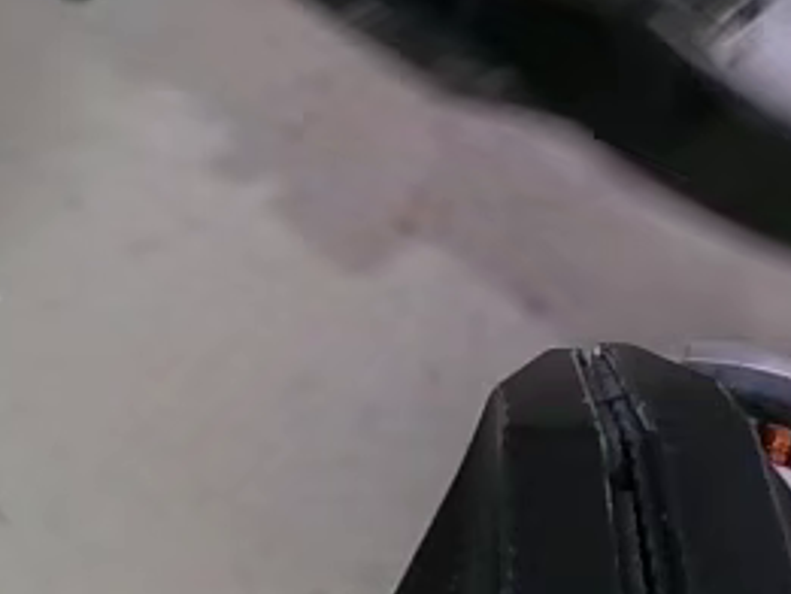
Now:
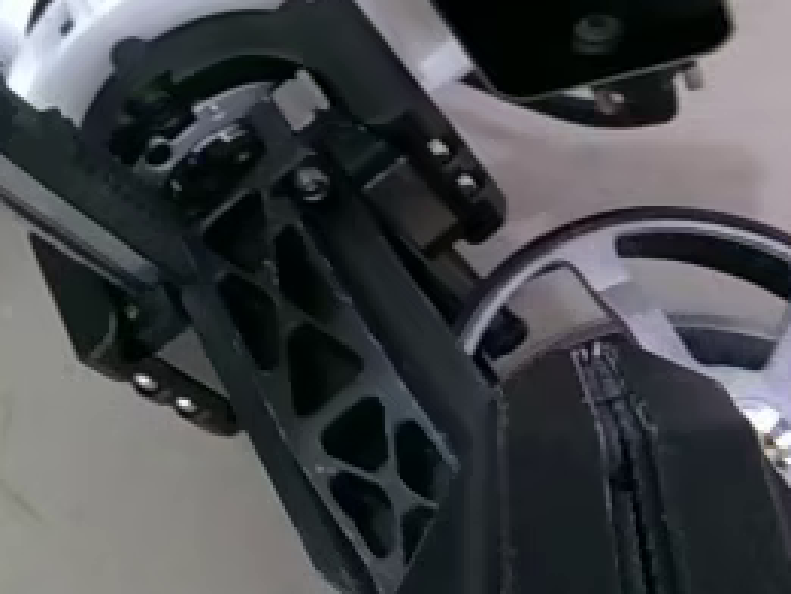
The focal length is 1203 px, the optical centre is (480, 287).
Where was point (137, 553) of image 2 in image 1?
[110, 569]
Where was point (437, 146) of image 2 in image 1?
moved
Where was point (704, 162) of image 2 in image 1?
hidden
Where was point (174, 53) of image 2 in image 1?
moved
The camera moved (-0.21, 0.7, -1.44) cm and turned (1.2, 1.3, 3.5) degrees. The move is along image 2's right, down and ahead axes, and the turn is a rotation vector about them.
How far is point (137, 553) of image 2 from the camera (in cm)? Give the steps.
In image 1: (110, 569)
Lens distortion: small
With the camera's turn undone = (110, 569) rotated by (-1.2, -1.3, -3.5) degrees = (97, 621)
Shift in y = 621 - 553 = 68 px
Pixels from centre = 621 - 287 = 334 px
Depth = (focal length · move down - pixels from centre · move ahead) / shift = (1203 · 0.7 - 334 · (-1.44)) / 68 = (842.1 - (-480.96)) / 68 = 1323.06 / 68 = 19.5 cm
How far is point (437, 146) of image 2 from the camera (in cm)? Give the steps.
In image 1: it moved, so can't triangulate
Estimated depth ≈ 16.2 cm
